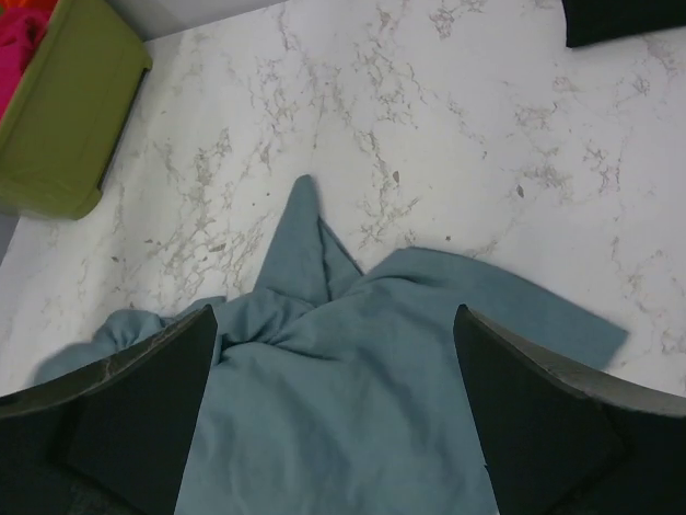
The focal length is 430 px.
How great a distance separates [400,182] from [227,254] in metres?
0.23

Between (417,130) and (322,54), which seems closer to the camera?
(417,130)

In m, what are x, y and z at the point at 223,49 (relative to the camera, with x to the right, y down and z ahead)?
(-0.189, -0.328, 0.671)

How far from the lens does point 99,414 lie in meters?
0.08

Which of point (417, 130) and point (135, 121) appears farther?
point (135, 121)

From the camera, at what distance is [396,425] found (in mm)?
383

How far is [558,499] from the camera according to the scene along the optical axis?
0.08m

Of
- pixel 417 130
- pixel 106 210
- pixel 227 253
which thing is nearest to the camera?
pixel 417 130

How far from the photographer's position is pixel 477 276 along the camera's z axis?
15.62 inches

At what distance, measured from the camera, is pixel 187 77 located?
0.69 m

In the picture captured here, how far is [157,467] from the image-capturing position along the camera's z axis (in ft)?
0.33

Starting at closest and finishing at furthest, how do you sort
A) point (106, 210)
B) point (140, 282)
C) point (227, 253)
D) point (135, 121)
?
point (227, 253) < point (140, 282) < point (106, 210) < point (135, 121)

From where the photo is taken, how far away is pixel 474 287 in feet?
1.29

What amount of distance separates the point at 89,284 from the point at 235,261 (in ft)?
0.86

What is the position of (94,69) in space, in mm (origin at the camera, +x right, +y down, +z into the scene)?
(-370, -280, 627)

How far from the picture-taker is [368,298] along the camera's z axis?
43.3 centimetres

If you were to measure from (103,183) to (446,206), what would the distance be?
0.56 m

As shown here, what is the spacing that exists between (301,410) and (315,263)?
0.15 meters

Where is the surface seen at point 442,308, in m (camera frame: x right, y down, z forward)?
(0.093, 0.047, 0.400)

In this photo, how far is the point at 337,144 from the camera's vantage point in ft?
1.69

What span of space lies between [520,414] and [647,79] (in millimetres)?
433

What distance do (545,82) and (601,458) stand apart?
454 mm

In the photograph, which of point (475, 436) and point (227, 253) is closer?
point (475, 436)
